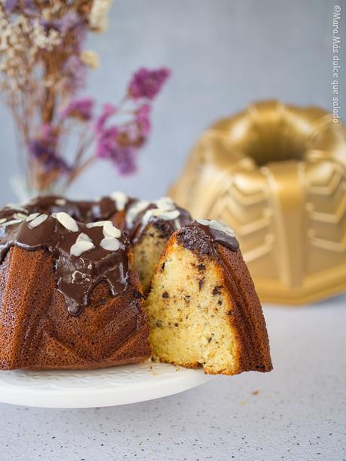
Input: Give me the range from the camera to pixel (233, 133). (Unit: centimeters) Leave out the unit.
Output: 85.3
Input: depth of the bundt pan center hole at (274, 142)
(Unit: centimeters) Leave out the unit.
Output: 87.4
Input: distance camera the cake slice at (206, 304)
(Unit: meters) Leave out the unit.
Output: 0.529
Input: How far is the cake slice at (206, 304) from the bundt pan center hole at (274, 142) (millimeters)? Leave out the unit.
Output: 379
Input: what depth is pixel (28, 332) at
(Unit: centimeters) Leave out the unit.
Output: 51.5
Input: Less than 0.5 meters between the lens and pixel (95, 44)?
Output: no
